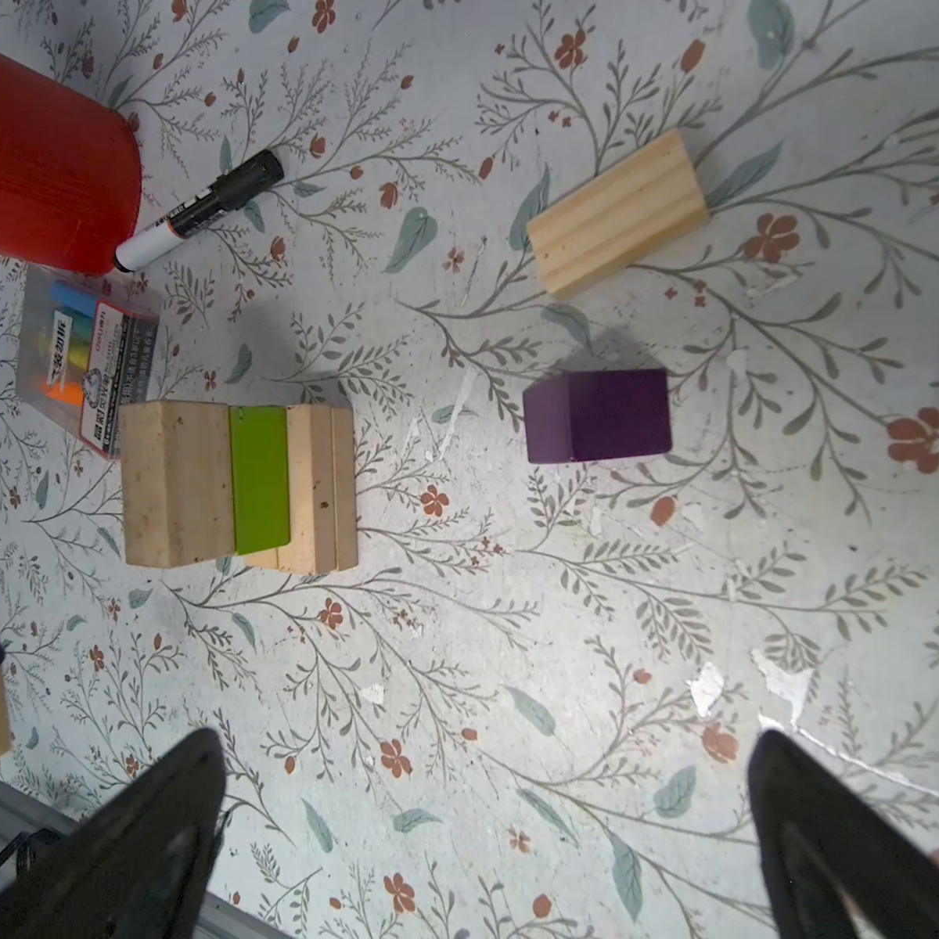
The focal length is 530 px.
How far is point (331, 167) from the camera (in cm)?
26.8
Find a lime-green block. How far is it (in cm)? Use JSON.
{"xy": [257, 425], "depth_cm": 23.3}
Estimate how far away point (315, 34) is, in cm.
27.0
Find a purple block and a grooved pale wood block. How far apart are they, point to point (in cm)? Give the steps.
Purple block: pixel (595, 415), depth ≈ 18.5 cm
Grooved pale wood block: pixel (637, 206), depth ≈ 18.4 cm
Gap across the image ≈ 7.0 cm
Depth gap = 18.5 − 18.4 = 0.1 cm
Total distance = √(gap across the image² + depth gap²) = √(7.0² + 0.1²) = 7.0 cm
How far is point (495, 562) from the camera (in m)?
0.23
